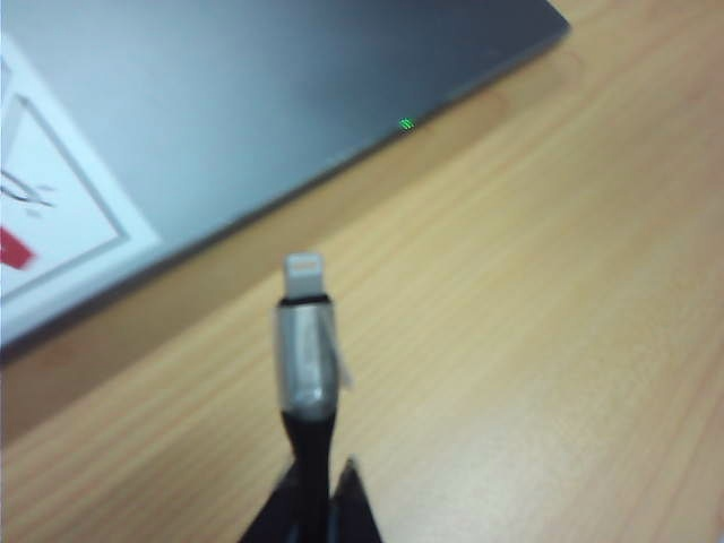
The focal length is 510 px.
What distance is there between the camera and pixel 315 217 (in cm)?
19.3

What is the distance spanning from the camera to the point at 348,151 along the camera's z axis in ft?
0.618

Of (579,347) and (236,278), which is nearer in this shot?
(236,278)

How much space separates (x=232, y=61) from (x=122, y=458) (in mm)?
138

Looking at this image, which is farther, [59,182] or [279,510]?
[59,182]

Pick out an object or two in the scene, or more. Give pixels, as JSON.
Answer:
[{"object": "charging cable", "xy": [307, 375]}]

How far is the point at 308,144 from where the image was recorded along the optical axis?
0.184 metres

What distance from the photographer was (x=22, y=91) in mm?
159

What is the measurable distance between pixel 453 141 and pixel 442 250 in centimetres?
5.6

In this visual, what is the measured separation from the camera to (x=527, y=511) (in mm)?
171

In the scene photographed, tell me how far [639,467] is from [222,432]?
15.0 cm

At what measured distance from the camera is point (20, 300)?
136 millimetres

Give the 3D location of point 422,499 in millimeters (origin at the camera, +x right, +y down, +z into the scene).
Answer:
(16, 72, 163)

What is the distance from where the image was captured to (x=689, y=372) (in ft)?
0.703

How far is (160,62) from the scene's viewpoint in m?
0.179

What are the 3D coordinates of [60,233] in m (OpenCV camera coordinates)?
(-0.088, -0.011, 0.145)

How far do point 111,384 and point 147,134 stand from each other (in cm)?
7.9
